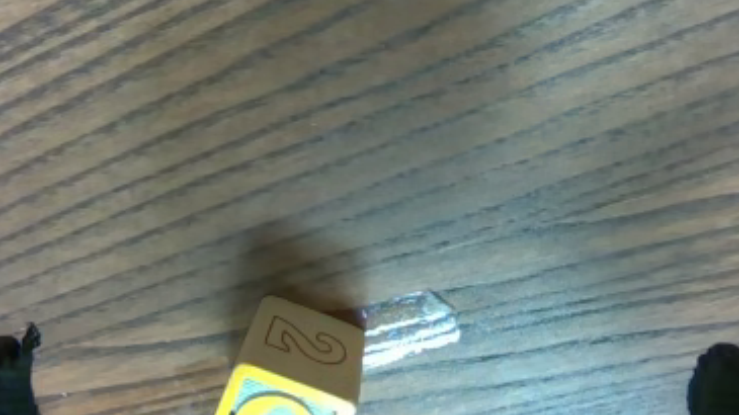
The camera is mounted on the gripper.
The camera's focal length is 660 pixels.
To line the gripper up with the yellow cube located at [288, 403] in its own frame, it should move 0.021 m left and 0.047 m down.
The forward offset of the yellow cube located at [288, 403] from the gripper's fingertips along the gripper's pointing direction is 0.039 m.
